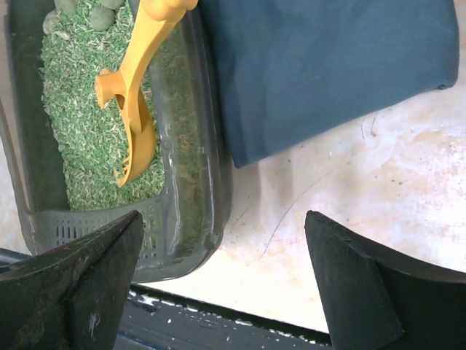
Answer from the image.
Operator: How far must the jaws travel forward to reach the level of the green litter at pixel [89, 134]?
a: 172 mm
b: 317 mm
c: 93 mm
d: 50 mm
Robot: a: 172 mm
Operator: How far is the litter box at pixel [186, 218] from where the picture was taken?
a: 132 mm
b: 213 mm
Robot: b: 213 mm
Operator: How much more forward travel do the fingers need to be level with the yellow litter scoop?
a: 342 mm
b: 53 mm
c: 99 mm
d: 184 mm
Robot: c: 99 mm
Operator: Left or right: which way must the jaws travel to line up with the yellow litter scoop?
a: right
b: left
Robot: b: left
Operator: Is the tool tip left of the green litter at pixel [89, 134]?
a: No
b: Yes
Robot: a: No
Operator: To grab the litter box, do I steer left or right?
a: right
b: left
Robot: b: left
